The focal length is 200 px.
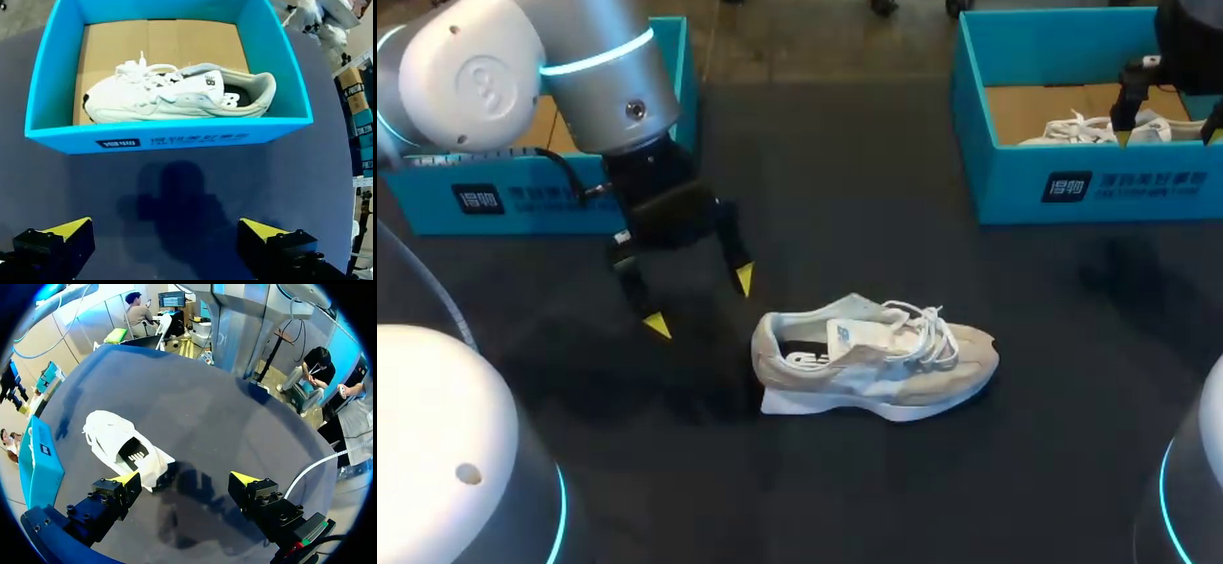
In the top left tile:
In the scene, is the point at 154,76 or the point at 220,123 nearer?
the point at 220,123

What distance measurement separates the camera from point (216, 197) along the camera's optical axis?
0.34 metres

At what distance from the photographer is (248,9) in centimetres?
35.3

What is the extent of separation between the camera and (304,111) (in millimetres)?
257

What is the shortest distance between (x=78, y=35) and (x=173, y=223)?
0.40 metres

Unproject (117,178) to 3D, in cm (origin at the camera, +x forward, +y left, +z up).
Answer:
(31.9, 11.4, -6.5)

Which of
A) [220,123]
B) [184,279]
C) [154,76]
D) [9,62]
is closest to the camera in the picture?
[220,123]

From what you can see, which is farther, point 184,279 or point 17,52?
point 17,52

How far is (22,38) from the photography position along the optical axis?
339 mm

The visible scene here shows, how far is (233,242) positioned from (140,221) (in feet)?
0.56

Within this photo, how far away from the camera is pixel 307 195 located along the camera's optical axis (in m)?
0.37

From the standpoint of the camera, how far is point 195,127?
21.7 centimetres

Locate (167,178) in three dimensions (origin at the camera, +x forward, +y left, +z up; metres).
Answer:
(0.333, 0.032, -0.065)

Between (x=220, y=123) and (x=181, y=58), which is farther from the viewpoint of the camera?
(x=181, y=58)

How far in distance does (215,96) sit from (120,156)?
186mm

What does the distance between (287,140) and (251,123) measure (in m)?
0.21

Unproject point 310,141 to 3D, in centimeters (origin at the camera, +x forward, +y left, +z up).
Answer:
(40.3, -28.6, 0.0)

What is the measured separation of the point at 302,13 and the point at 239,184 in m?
1.39

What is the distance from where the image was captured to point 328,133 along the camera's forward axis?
421mm

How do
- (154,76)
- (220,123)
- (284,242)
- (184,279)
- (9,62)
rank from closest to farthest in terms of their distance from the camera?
(284,242) → (220,123) → (154,76) → (184,279) → (9,62)

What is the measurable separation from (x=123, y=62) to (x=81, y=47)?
104mm

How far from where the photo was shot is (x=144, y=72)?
0.27m

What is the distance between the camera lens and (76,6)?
29.2 centimetres
